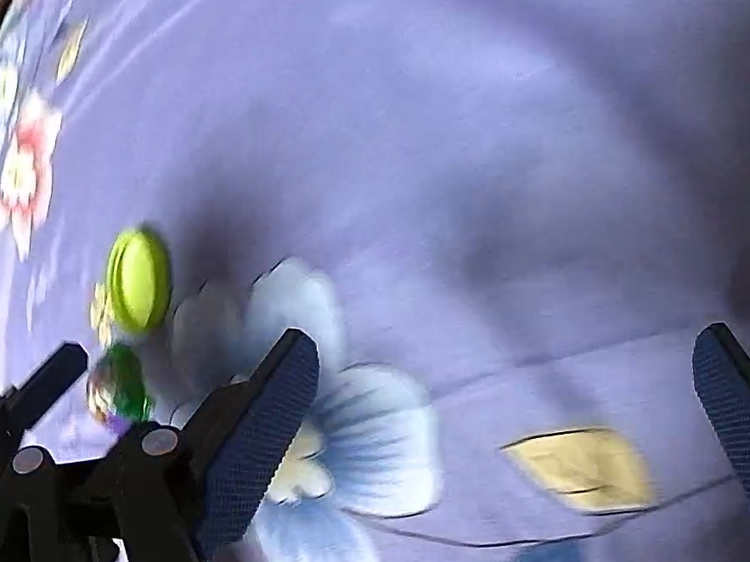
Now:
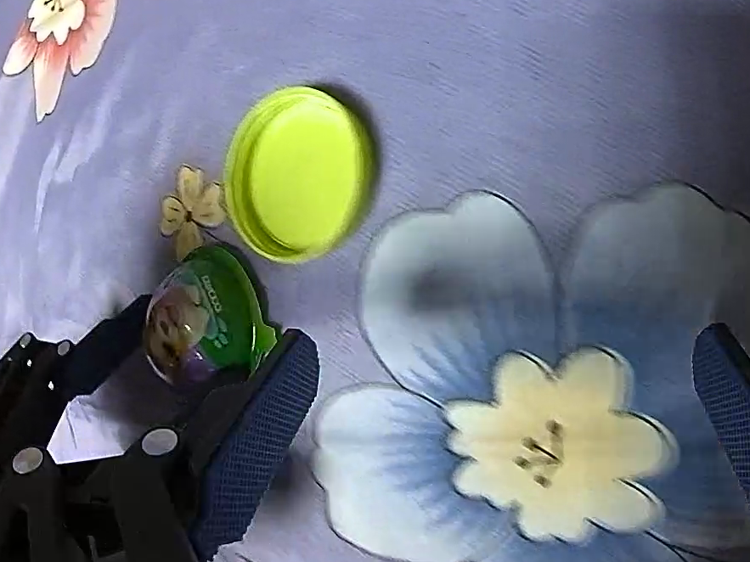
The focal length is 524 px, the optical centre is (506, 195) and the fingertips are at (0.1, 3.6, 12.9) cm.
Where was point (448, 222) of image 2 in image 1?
[200, 301]
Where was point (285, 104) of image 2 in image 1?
[131, 237]
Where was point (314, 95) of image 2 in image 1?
[142, 230]
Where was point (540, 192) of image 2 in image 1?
[234, 274]
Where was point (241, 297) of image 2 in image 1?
[132, 373]
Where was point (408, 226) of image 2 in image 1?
[184, 307]
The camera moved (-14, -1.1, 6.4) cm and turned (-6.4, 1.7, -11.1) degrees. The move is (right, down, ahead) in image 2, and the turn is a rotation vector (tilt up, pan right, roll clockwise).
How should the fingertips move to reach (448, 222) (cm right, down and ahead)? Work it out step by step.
Match in image 1: (200, 301)
Lens distortion: too large to triangulate
Estimated depth ≈ 15.1 cm
Right of the camera = (x − centre x) × depth / focal length = (448 − 506) × 15.1 / 524 = -1.7 cm
Down from the camera = (y − centre y) × depth / focal length = (222 − 195) × 15.1 / 524 = 0.8 cm
Offset = (right, down, depth) − fingertips = (-1.7, 0.8, 15.1) − (0.1, 3.6, 12.9) = (-1.8, -2.8, 2.2) cm
Between the fingers? no
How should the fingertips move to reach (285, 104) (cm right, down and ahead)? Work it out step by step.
Match in image 1: (131, 237)
Lens distortion: too large to triangulate
Estimated depth ≈ 16.3 cm
Right of the camera ≈ -7.4 cm
Down from the camera ≈ -3.0 cm
Offset = (right, down, depth) − fingertips = (-7.4, -3.0, 16.3) − (0.1, 3.6, 12.9) = (-7.5, -6.6, 3.4) cm
Between the fingers? no
